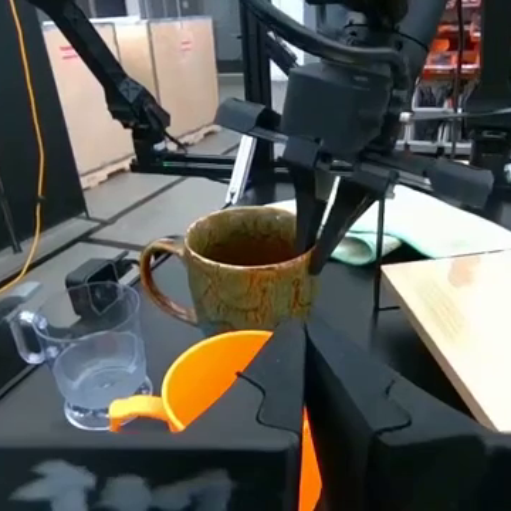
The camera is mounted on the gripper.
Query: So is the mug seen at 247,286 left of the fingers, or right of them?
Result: left
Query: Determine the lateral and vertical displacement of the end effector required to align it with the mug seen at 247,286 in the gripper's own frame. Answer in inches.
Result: left by 0.6, down by 2.8
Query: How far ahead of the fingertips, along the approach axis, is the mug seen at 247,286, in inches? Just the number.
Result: 7.5
